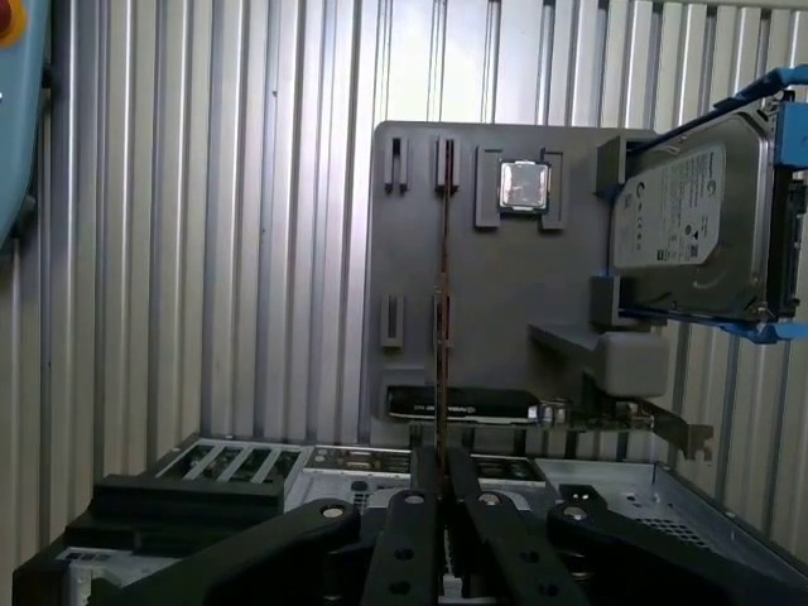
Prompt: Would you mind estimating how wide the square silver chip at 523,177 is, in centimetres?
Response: 3 cm

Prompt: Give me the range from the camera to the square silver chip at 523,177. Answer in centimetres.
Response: 34 cm

